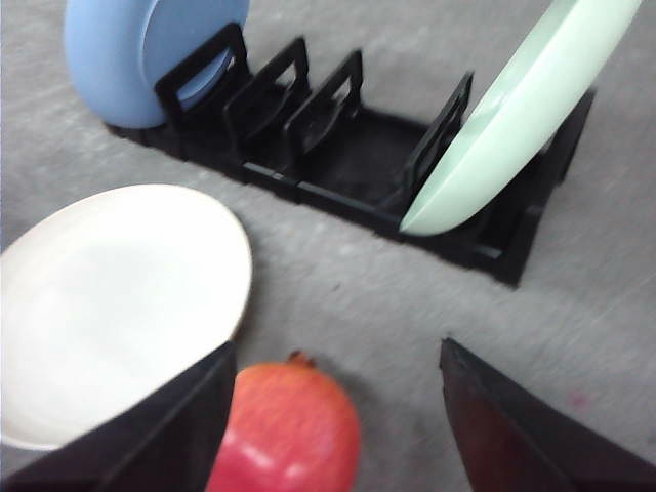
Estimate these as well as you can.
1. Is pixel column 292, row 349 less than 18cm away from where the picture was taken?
no
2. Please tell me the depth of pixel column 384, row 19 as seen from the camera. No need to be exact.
approx. 53cm
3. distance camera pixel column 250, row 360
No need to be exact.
approx. 30cm
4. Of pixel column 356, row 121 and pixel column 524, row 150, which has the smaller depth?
pixel column 524, row 150
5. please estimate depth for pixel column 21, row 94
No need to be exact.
approx. 53cm
